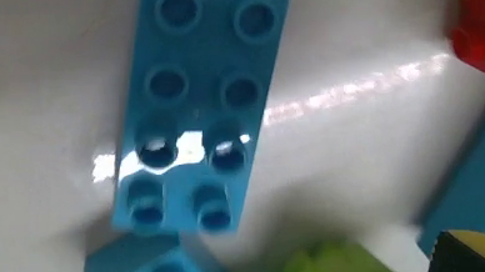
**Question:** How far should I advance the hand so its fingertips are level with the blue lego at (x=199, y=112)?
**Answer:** 2.5 cm

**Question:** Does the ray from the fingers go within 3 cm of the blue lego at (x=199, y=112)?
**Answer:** yes

